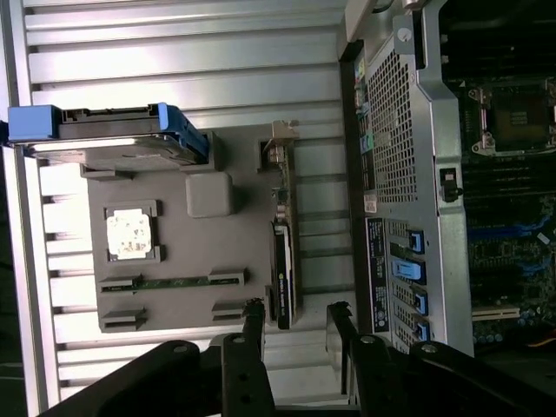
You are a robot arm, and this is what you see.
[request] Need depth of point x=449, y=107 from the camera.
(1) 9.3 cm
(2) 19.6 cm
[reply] 2
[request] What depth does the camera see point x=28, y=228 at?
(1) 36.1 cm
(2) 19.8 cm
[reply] 1
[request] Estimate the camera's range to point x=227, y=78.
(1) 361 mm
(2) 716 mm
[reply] 1
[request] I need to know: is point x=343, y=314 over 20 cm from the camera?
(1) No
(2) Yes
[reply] 1
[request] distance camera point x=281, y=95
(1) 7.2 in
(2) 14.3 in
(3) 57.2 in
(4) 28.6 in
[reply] 2
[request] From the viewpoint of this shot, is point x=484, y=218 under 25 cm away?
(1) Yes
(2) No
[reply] 2
